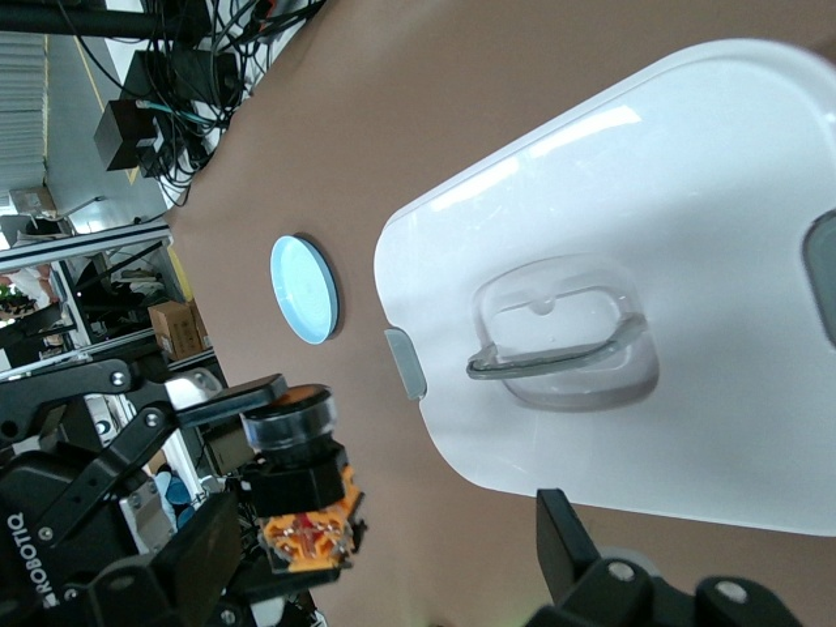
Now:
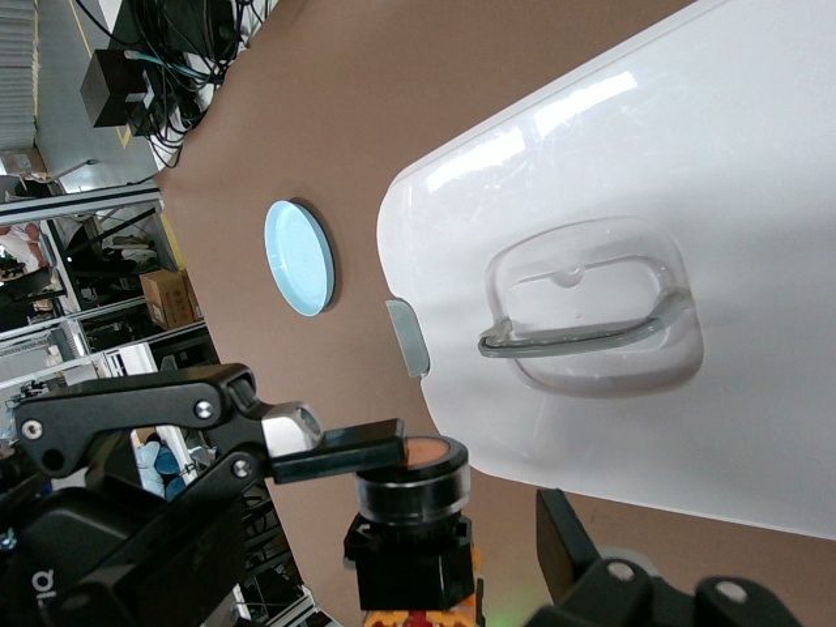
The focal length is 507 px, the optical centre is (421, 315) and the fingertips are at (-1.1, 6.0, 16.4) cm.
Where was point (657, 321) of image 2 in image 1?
[616, 343]
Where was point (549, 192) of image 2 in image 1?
[521, 232]
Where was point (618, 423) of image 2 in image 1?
[597, 435]
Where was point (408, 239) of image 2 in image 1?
[402, 274]
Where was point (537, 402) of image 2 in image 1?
[526, 419]
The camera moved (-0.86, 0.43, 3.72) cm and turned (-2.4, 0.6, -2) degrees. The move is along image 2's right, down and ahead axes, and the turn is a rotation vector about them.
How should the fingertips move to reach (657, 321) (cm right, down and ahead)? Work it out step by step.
Match in image 1: (616, 343)
Lens distortion: small
With the camera's turn undone = (616, 343) rotated by (2.4, -0.6, 2) degrees = (609, 328)
Parallax in x = 609 - 657 = -48 px
Pixels from centre = 609 - 421 = 188 px
Depth = (focal length * move right - pixels from centre * move ahead) / parallax = (507 * (-0.86) - 188 * 3.72) / (-48) = (-436.02 - 699.36) / (-48) = -1135.38 / (-48) = 23.7 cm
Right of the camera = (x - centre x) * depth / focal length = (657 - 421) * 23.7 / 507 = 11.0 cm
Down from the camera = (y - centre y) * depth / focal length = (321 - 315) * 23.7 / 507 = 0.3 cm
Offset = (right, down, depth) - fingertips = (11.0, 0.3, 23.7) - (-1.1, 6.0, 16.4) = (12.1, -5.7, 7.3) cm
Is that point where the fingertips would close? no
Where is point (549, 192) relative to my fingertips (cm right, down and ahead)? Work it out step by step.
Match in image 1: (521, 232)
Lens distortion: small
With the camera's turn undone = (521, 232) rotated by (2.4, -0.6, 2) degrees = (519, 214)
Parallax in x = 519 - 549 = -30 px
Pixels from centre = 519 - 421 = 98 px
Depth = (focal length * move right - pixels from centre * move ahead) / parallax = (507 * (-0.86) - 98 * 3.72) / (-30) = (-436.02 - 364.56) / (-30) = -800.58 / (-30) = 26.7 cm
Right of the camera = (x - centre x) * depth / focal length = (549 - 421) * 26.7 / 507 = 6.7 cm
Down from the camera = (y - centre y) * depth / focal length = (192 - 315) * 26.7 / 507 = -6.5 cm
Offset = (right, down, depth) - fingertips = (6.7, -6.5, 26.7) - (-1.1, 6.0, 16.4) = (7.8, -12.5, 10.3) cm
Is that point where the fingertips would close? no
